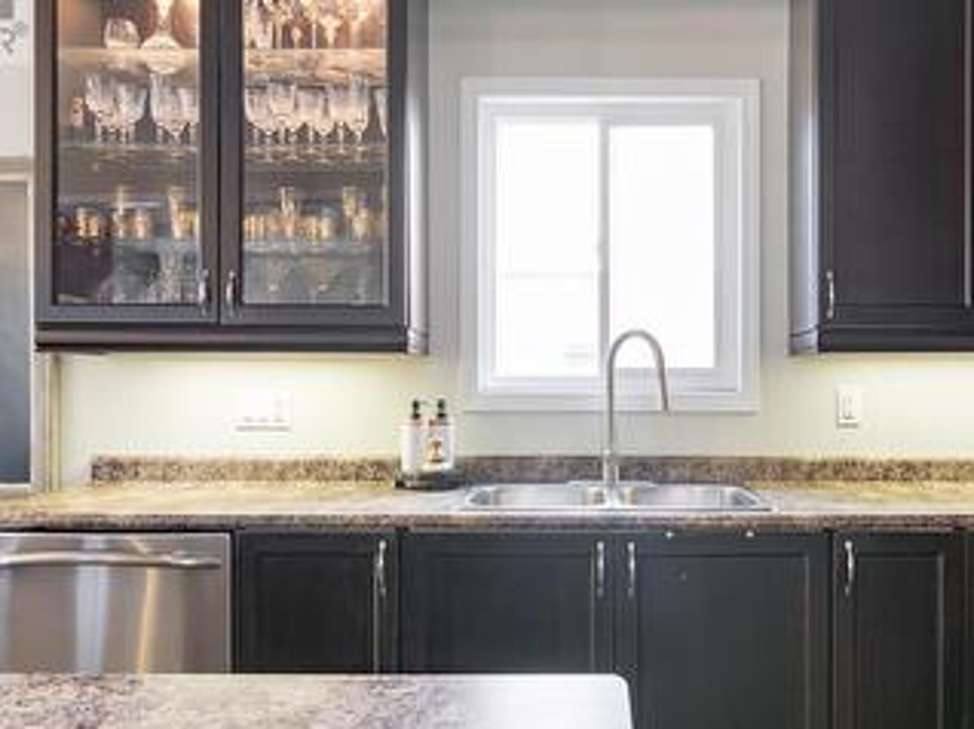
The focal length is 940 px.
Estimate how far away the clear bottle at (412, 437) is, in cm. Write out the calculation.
Endpoints: (413, 398), (412, 477)
Real span ≈ 22.6 cm
Span in the image = √((413 − 412)² + (477 − 398)²) = 79 px
Depth = focal length × real span / span in the image = 940 × 22.6 / 79 = 268.9 cm
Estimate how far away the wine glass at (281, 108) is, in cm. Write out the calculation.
Endpoints: (281, 82), (280, 142)
Real span ≈ 16.2 cm
Span in the image = √((281 − 280)² + (142 − 82)²) = 60 px
Depth = focal length × real span / span in the image = 940 × 16.2 / 60 = 253.8 cm
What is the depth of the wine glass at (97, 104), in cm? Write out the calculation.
Endpoints: (97, 74), (97, 142)
Real span ≈ 18.3 cm
Span in the image = 142 − 74 = 68 px
Depth = focal length × real span / span in the image = 940 × 18.3 / 68 = 253.0 cm
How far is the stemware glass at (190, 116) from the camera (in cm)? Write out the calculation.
Endpoints: (190, 87), (188, 146)
Real span ≈ 15.8 cm
Span in the image = √((190 − 188)² + (146 − 87)²) = 59 px
Depth = focal length × real span / span in the image = 940 × 15.8 / 59 = 251.7 cm
